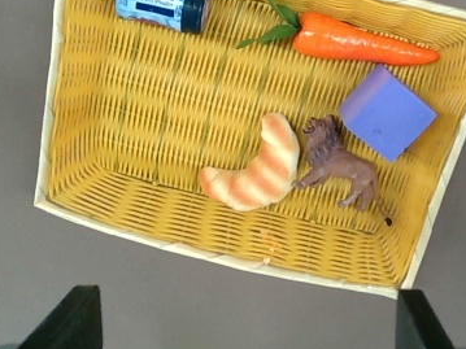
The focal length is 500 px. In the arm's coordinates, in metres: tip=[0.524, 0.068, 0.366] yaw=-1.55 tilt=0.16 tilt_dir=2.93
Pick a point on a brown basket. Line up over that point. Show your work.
Brown basket: pixel (149, 103)
Going straight down, the gripper lands at: (286, 81)
Error right in the picture: about -0.143 m
Error up in the picture: about -0.023 m
Picture right, in the arm's axes = (cos(yaw), sin(yaw)) = (cos(-1.55), sin(-1.55)) = (0.021, -1.000)
Picture up, in the arm's axes = (-sin(yaw), cos(yaw)) = (1.000, 0.021)
Move = error right * picture right + error up * picture up = -0.143 * (0.021, -1.000) + (-0.023) * (1.000, 0.021) = (-0.026, 0.143) m
Target = tip + move = (0.524, 0.068) + (-0.026, 0.143) = (0.498, 0.211) m
Distance to move = sqrt((-0.026)^2 + 0.143^2) = 0.145 m
Lined up before the move (within 0.02 m)? 0.145 >= 0.02, so no
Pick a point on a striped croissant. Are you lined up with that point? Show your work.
Striped croissant: pixel (251, 187)
Going straight down, the gripper lands at: (286, 81)
Error right in the picture: about -0.035 m
Error up in the picture: about -0.101 m
Picture right, in the arm's axes = (cos(yaw), sin(yaw)) = (cos(-1.55), sin(-1.55)) = (0.021, -1.000)
Picture up, in the arm's axes = (-sin(yaw), cos(yaw)) = (1.000, 0.021)
Move = error right * picture right + error up * picture up = -0.035 * (0.021, -1.000) + (-0.101) * (1.000, 0.021) = (-0.102, 0.033) m
Target = tip + move = (0.524, 0.068) + (-0.102, 0.033) = (0.422, 0.101) m
Distance to move = sqrt((-0.102)^2 + 0.033^2) = 0.107 m
Lined up (within 0.02 m)? 0.107 >= 0.02, so no
